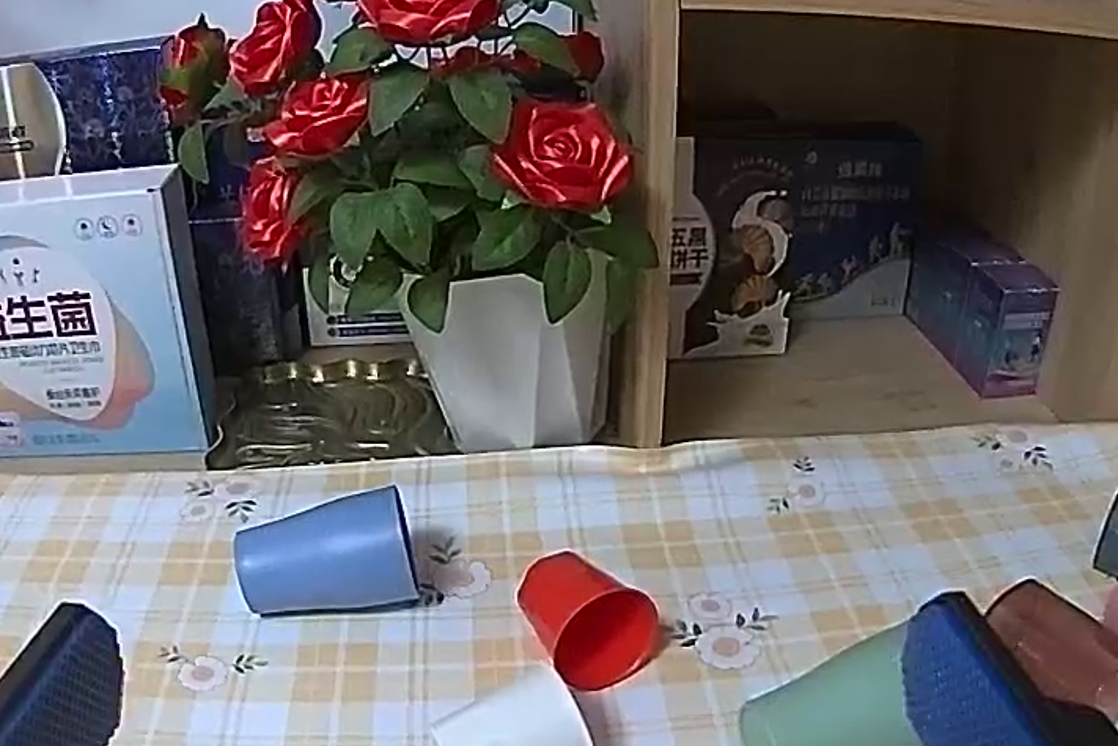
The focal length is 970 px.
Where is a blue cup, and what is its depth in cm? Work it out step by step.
Pixel: (334, 556)
Edges: (313, 505), (333, 610)
Size in the image = √((333 − 313)² + (610 − 505)²) = 107 px
Physical size ≈ 6.4 cm
Distance from the camera = focal length × physical size / size in the image = 970 × 6.4 / 107 = 58.0 cm
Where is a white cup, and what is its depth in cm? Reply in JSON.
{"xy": [516, 740], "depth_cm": 43.0}
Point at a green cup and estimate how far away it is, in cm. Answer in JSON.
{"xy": [831, 726], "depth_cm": 42.3}
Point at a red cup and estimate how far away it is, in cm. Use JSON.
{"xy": [595, 627], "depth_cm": 53.9}
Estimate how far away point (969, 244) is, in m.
0.889
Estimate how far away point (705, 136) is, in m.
0.844
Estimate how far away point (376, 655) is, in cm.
54.8
